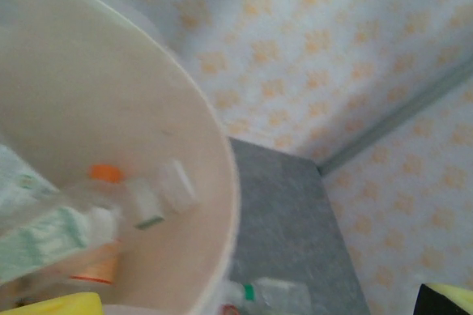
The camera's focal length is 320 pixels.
Q: Is it correct to say that the green-and-white bottle at <38, 234> sits farther from the camera than the orange-capped bottle at <104, 176>?
A: No
Q: Suppose a hand presses on the camera-view right side of the green-and-white bottle at <38, 234> and shoves it sideways; will the green-and-white bottle at <38, 234> go toward the gripper or away from the gripper?
A: Away from the gripper
Q: Sweeping left in the camera image, does the gripper travel toward or away from the orange-capped bottle at <104, 176>?
A: Toward
